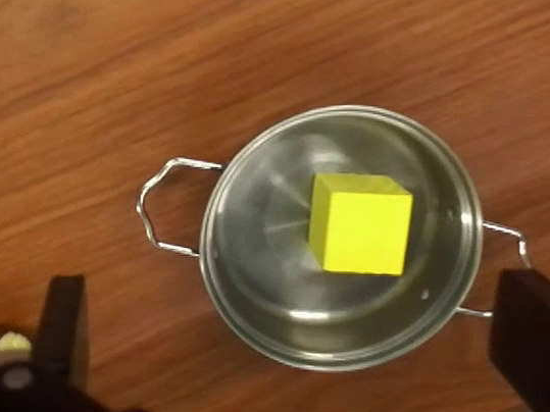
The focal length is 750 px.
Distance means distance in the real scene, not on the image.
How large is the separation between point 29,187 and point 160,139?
0.057 metres

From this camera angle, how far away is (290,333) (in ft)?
1.020

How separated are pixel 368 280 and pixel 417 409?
0.070 m

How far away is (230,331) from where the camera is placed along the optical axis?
322 mm

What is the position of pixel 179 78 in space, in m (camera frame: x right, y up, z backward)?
(-0.037, 0.050, -0.289)

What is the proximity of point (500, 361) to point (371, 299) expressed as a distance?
0.485 feet

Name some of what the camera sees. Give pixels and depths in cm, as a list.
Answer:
- block (366,233): 28.3 cm
- bowl (256,260): 30.9 cm

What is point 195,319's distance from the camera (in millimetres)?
318

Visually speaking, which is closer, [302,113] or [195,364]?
[302,113]

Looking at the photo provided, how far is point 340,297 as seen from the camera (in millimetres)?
316

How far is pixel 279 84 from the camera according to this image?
0.294m

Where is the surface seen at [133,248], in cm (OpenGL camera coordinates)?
(-5.9, -1.8, -30.6)

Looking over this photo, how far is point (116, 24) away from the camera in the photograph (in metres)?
0.280

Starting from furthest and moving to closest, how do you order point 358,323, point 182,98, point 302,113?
point 358,323
point 182,98
point 302,113

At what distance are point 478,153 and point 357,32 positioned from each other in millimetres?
69

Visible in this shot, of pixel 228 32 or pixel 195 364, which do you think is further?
pixel 195 364

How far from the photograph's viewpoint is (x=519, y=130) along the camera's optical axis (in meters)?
0.311

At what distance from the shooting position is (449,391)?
0.341m
